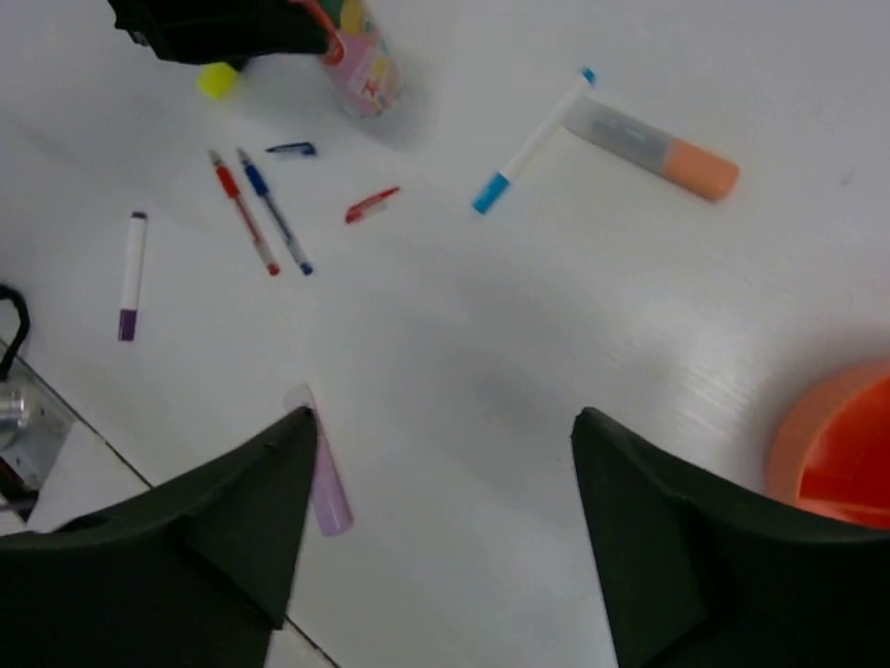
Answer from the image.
Prompt: From which side should air be blown at the blue pen @ column 252, row 170 to move it toward the photo's middle, left or right?
Response: left

Prompt: If a vertical crop line were drawn between the orange-grey marker @ column 693, row 167 and the lilac marker @ column 136, row 221, which side, left or right, should you keep to retain the lilac marker @ column 136, row 221?
Response: left

Prompt: To pass between the lilac marker @ column 136, row 221 and the orange-grey marker @ column 693, row 167 without going around either, which side of the lilac marker @ column 136, row 221 should the fingers skim past, left or right?
Response: right

Prompt: If I pad the canvas so the red pen @ column 224, row 174 ends up centred, which side needs no padding, left or right?
Response: right

Prompt: If the photo were mistakenly rotated 180 degrees and then flipped left-to-right, which side of centre would the blue pen @ column 252, row 170 be on, right or left?
Response: left

